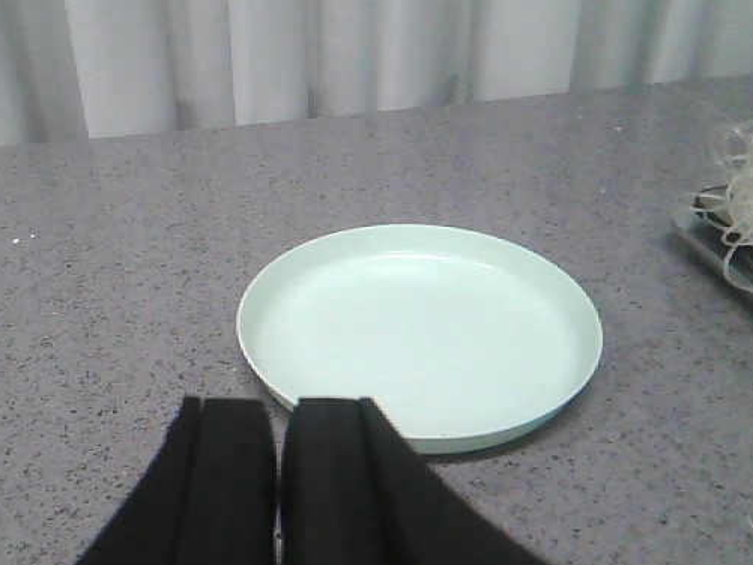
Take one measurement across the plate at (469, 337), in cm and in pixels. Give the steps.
True size: about 18.3 cm
Edge pixels: (256, 278), (583, 385)
Size in the image = sqrt((583 - 256)^2 + (385 - 278)^2) = 344 px
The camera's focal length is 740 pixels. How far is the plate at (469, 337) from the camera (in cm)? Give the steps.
Depth = focal length * true size / size in the image = 740 * 18.3 / 344 = 39.4 cm
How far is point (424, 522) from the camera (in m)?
0.079
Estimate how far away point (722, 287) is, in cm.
43.4
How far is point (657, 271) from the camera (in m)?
0.452
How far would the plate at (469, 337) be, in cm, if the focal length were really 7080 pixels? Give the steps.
Depth = focal length * true size / size in the image = 7080 * 18.3 / 344 = 376.6 cm
